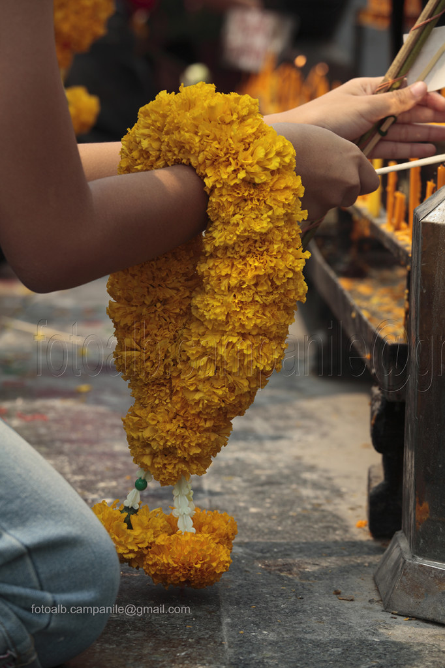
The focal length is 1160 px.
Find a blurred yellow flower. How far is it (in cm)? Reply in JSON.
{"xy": [82, 108], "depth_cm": 210.7}
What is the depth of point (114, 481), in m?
1.585
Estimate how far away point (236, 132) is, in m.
1.112
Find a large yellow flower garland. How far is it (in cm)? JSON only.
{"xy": [205, 308], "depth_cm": 114.5}
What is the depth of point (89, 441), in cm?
175.6
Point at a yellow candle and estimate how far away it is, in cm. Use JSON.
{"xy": [414, 192], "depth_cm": 146.8}
